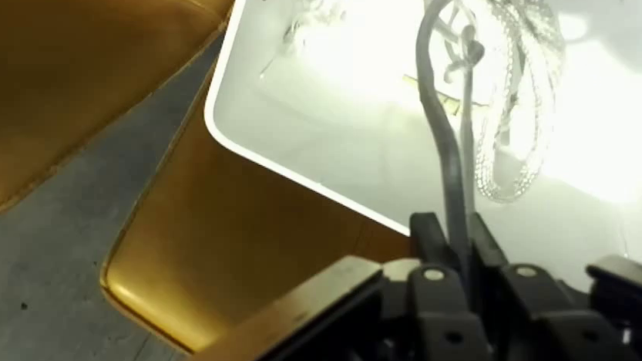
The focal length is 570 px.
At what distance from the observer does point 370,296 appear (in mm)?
116

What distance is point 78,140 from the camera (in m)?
0.40

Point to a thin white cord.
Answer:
(447, 147)

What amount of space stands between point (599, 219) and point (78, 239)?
48.0 centimetres

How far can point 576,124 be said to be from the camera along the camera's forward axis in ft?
1.61

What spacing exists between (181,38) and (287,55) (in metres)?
0.09

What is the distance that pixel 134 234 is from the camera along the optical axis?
0.41m

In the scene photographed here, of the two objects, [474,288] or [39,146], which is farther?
[39,146]

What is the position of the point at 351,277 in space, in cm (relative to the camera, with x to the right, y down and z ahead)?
(0.7, 2.1, 12.3)

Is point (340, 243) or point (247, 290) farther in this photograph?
point (340, 243)

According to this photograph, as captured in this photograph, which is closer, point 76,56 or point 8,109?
point 8,109

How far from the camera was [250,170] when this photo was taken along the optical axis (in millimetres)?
469

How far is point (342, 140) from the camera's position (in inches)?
17.74

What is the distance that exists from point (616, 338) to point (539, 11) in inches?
15.79

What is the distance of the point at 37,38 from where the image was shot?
44.8cm

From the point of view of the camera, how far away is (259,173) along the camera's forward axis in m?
0.47

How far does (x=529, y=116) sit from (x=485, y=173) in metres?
0.06

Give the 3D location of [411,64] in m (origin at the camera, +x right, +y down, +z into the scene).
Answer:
(0.080, -0.102, 0.493)
